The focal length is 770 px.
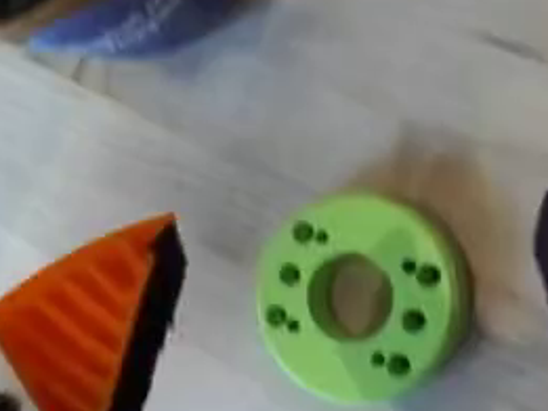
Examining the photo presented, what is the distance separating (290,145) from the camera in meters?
0.362

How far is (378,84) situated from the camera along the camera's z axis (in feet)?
1.130

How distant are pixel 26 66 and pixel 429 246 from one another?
0.893 ft

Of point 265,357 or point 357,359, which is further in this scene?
point 265,357

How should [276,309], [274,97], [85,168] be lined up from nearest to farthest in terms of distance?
[276,309] → [274,97] → [85,168]

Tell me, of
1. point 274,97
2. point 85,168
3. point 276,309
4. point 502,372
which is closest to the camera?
point 502,372

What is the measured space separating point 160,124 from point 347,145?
10.7cm

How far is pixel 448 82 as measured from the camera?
32.9 centimetres

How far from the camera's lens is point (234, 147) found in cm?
37.7

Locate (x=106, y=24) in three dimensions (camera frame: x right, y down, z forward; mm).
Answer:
(-70, -77, 333)

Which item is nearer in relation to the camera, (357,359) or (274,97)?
(357,359)

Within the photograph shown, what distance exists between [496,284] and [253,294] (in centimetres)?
11.4

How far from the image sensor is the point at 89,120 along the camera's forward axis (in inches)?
16.74

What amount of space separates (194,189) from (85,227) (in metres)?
0.070

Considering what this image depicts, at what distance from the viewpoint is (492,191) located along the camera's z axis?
1.025 ft

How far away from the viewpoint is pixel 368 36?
1.153ft

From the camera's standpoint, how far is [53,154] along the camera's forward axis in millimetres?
435

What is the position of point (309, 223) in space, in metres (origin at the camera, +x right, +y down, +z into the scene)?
(0.016, 0.008, 0.334)

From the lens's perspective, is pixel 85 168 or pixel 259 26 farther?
pixel 85 168

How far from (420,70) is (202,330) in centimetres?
15.9

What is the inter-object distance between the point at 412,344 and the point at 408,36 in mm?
137

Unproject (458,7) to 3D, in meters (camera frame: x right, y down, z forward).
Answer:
(0.081, -0.087, 0.332)

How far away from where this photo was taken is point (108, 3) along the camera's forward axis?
0.318 metres
